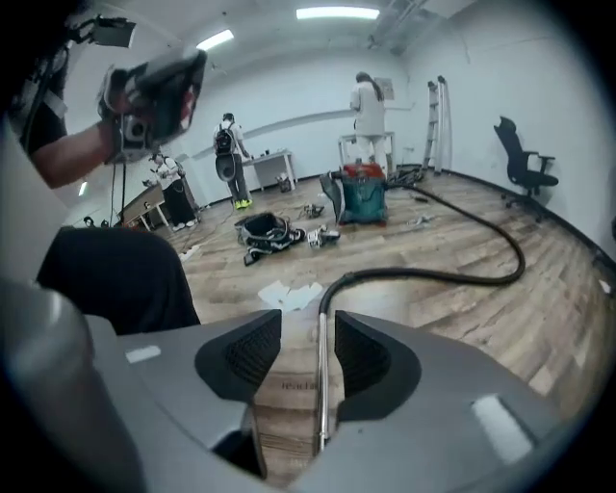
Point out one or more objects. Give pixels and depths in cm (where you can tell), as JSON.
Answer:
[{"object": "slim chrome wand", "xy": [320, 385]}, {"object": "red-lidded canister vacuum", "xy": [361, 196], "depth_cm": 94.1}]

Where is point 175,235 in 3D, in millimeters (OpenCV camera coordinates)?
(-2354, -93, 2068)

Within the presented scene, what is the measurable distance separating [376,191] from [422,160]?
3.221 metres

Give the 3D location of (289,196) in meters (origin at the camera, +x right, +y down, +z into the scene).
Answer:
(-0.294, -0.698, 2.255)

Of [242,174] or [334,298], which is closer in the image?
[334,298]

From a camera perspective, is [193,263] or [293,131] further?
[293,131]

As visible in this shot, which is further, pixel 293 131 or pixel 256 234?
pixel 293 131

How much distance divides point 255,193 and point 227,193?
2.712ft

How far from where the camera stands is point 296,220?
137.2cm

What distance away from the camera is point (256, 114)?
8.094 ft

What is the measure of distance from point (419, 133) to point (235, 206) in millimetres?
4296

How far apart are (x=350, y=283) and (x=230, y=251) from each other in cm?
96.3

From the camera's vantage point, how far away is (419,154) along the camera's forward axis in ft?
8.741

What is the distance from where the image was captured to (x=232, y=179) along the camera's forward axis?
2146 millimetres

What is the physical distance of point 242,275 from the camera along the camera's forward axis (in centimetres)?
82.0

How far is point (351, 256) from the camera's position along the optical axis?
2.545 feet

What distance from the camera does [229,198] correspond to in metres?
3.508

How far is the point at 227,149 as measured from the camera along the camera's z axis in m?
1.852
